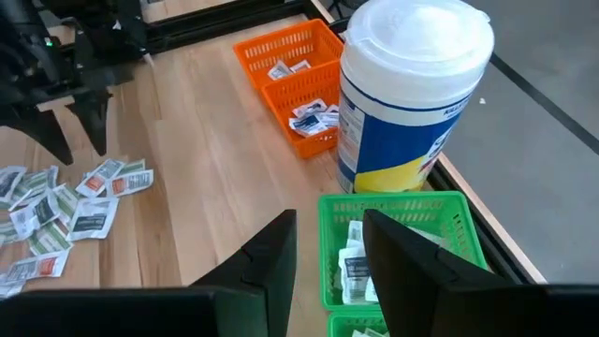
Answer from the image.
If this shot were displayed mirrored, like a selfie preview, is the thin packet at column 314, row 107 on the right or left of the white printed packet at column 92, row 219?
Left.
Seen from the camera, in which direction would pushing the white printed packet at column 92, row 219 sideways never bring it nearer to the thin packet at column 314, row 107: left or right?
Left.
